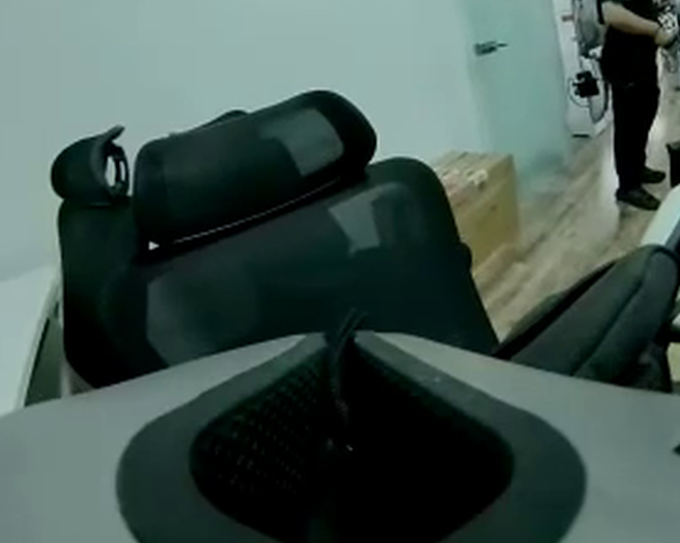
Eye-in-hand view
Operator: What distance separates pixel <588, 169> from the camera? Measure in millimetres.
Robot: 2512mm
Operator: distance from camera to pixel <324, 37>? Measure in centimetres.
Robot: 147.1cm
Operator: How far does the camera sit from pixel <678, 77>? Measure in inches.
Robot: 121.8in
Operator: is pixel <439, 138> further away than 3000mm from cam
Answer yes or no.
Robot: No
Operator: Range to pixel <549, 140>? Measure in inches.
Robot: 97.4in
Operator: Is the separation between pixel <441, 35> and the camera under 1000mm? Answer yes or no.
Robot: No
